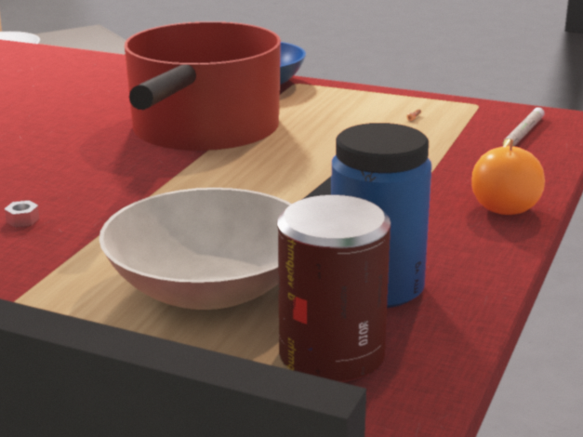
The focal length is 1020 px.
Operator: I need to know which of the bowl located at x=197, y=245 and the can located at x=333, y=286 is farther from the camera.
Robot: Looks like the bowl.
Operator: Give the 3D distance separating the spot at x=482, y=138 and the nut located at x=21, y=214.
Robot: About 496 millimeters apart.
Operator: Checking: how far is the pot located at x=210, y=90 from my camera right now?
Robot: Looks like 1044 millimeters.
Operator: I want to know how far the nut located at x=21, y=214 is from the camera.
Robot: About 904 millimeters.
